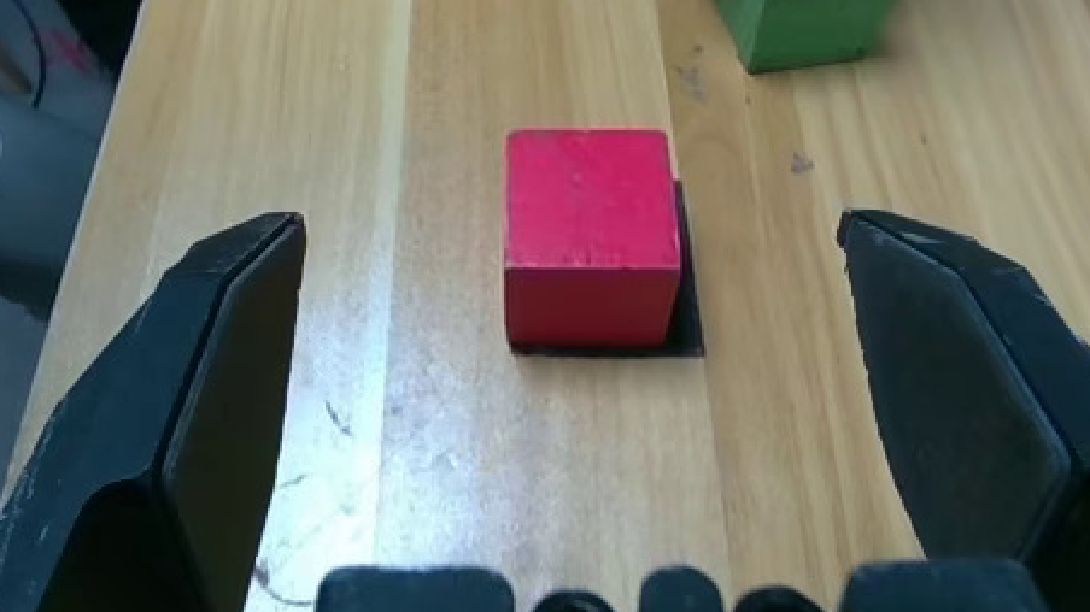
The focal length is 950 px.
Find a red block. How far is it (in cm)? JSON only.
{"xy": [592, 239], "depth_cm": 21.3}
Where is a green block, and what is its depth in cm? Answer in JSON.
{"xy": [811, 3], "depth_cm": 27.3}
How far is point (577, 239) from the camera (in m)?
0.213
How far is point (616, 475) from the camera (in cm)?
22.1
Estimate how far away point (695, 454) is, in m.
0.223
